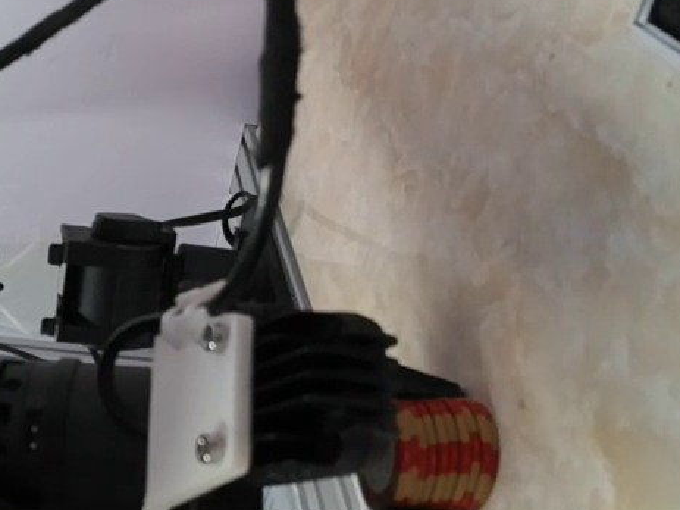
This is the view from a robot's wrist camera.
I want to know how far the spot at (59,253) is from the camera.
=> 449 millimetres
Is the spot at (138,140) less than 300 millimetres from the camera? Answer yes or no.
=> no
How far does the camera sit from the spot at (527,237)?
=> 242 millimetres
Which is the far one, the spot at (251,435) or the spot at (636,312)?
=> the spot at (636,312)
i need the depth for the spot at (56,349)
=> 735 millimetres
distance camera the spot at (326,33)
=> 488 millimetres
